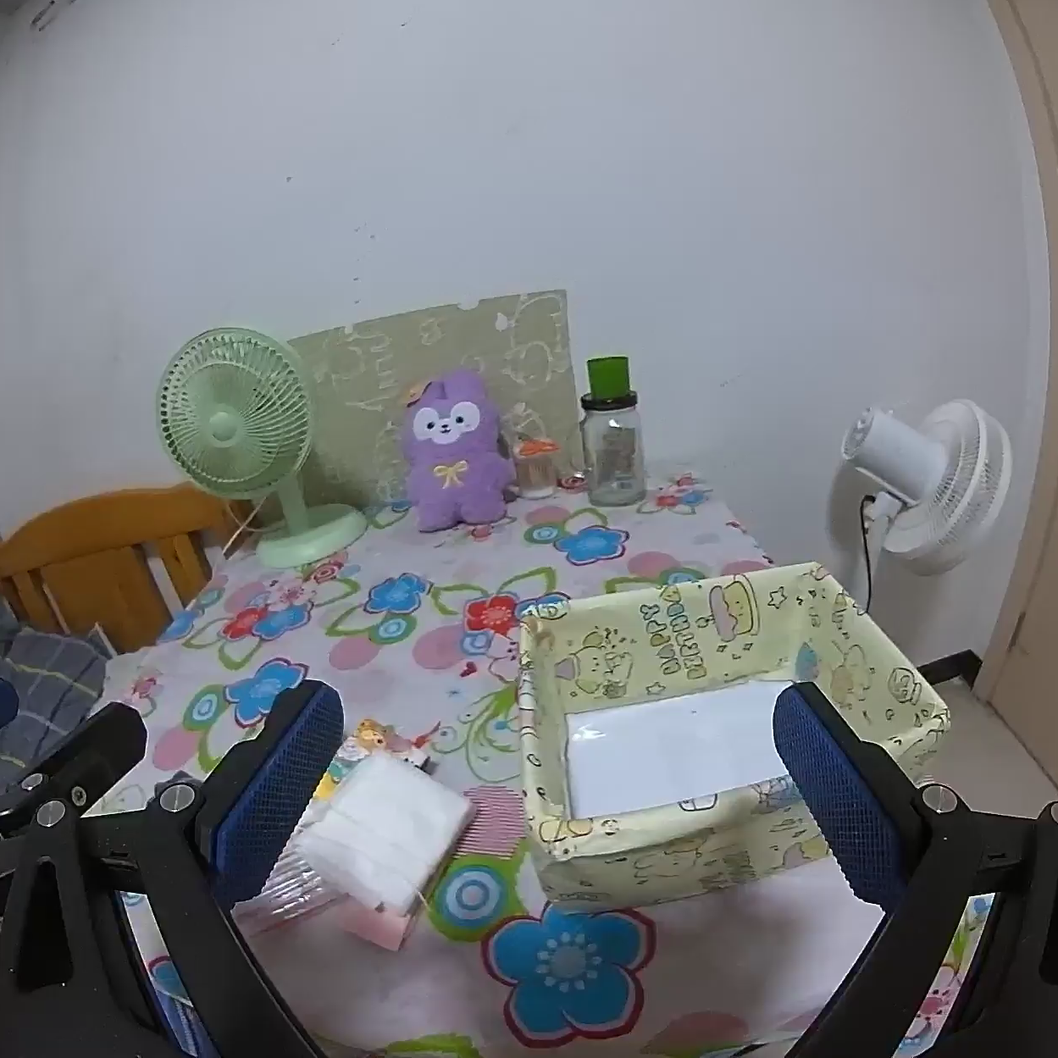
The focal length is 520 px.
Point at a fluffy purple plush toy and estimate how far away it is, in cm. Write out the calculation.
Position in the image: (450, 440)
Edge pixels: (405, 456), (497, 442)
Span in the image = sqrt((497 - 405)^2 + (456 - 442)^2) = 93 px
True span: about 12.5 cm
Distance = focal length * true span / span in the image = 520 * 12.5 / 93 = 69.9 cm
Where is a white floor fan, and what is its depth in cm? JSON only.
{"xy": [944, 471], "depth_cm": 60.8}
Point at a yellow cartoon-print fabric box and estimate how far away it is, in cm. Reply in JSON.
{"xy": [789, 623], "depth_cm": 31.7}
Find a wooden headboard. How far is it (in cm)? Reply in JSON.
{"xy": [130, 528], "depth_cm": 73.2}
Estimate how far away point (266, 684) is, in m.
0.41
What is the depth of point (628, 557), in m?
0.54
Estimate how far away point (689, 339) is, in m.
0.72
